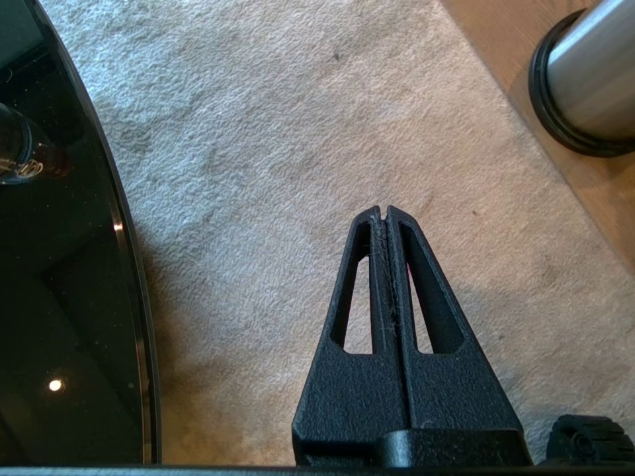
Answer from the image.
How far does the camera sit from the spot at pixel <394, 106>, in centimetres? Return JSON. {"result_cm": 65.7}
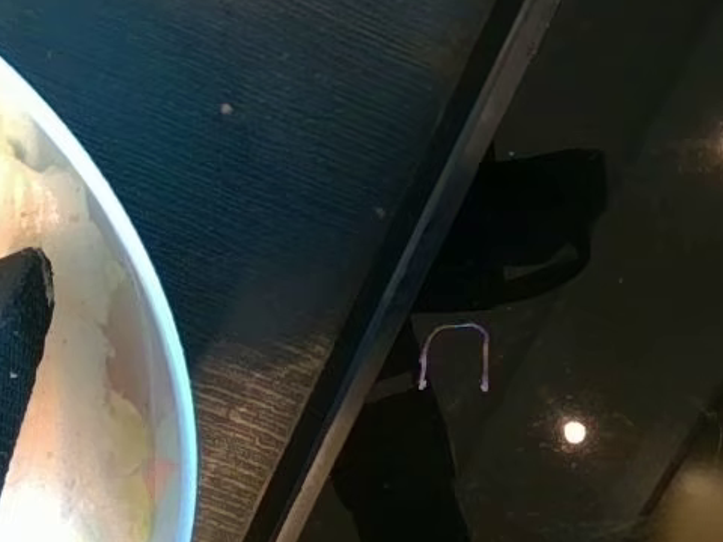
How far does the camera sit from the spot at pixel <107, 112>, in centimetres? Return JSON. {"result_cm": 14.6}
